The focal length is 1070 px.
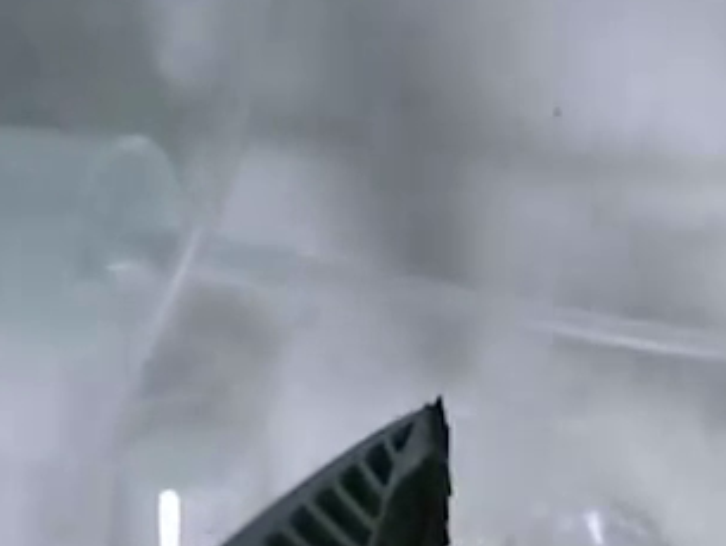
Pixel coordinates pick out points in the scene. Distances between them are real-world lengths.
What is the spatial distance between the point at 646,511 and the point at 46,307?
0.249 ft

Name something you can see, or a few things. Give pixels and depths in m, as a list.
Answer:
- long thin tube (53, 219): 0.122 m

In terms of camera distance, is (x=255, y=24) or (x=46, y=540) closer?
(x=255, y=24)

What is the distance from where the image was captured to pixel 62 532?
0.148 meters

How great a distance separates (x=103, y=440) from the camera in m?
0.138

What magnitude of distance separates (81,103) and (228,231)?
20 millimetres

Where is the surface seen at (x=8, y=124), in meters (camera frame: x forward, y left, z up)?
(0.117, 0.036, 0.015)

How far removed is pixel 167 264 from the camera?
0.124m

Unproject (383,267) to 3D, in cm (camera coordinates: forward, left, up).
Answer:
(11.8, -0.2, 0.1)

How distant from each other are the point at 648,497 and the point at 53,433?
74 millimetres

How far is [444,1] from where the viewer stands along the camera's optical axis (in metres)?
0.102

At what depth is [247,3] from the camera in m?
0.105

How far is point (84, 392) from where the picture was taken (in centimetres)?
13.5

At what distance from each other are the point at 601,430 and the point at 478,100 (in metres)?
0.044

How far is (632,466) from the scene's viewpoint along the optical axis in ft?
0.422

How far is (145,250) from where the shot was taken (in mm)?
123

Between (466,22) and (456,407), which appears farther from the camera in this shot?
(456,407)

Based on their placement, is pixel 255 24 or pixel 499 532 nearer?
pixel 255 24
